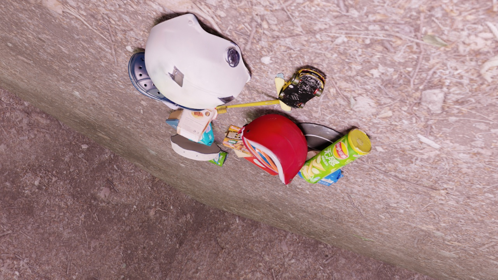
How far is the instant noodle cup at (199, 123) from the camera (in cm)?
114.6
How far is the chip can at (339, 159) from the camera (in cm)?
96.9
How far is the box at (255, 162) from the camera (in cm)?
143.4
